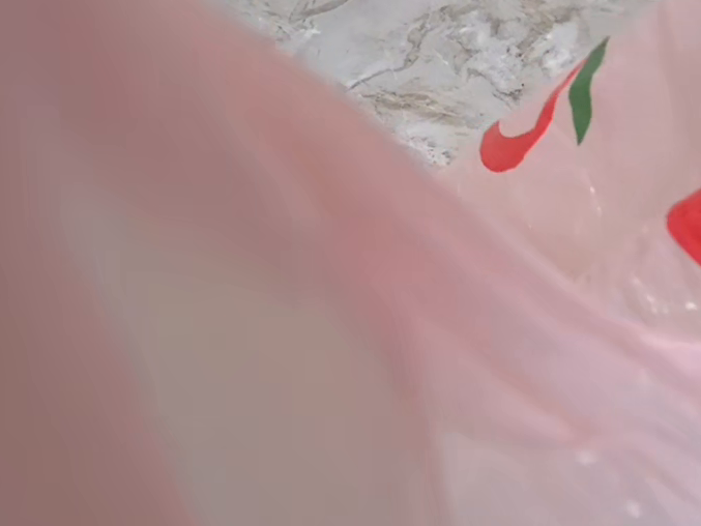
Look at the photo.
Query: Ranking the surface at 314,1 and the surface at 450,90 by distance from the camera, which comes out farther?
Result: The surface at 314,1.
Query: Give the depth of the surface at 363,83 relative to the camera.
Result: Depth: 46.9cm.
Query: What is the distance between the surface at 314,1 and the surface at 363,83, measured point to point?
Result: Straight line: 12.4cm.
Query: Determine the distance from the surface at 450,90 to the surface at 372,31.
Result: approx 9.5cm
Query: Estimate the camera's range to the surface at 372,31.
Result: The surface at 372,31 sits about 51.2cm away.
